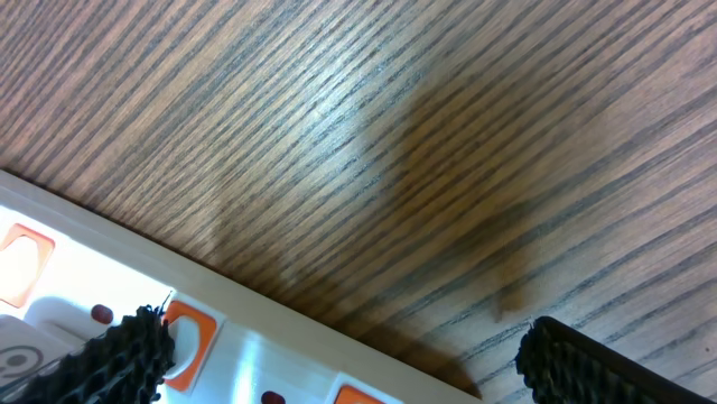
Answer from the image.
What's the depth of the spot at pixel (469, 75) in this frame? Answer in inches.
3.8 in
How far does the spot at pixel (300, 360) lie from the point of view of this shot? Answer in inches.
3.9 in
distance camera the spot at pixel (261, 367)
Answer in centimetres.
9.9 cm
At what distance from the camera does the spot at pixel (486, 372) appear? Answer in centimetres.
11.2 cm
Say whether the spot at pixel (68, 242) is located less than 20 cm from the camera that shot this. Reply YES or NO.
YES
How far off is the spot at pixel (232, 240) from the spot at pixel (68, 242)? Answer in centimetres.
4.6 cm
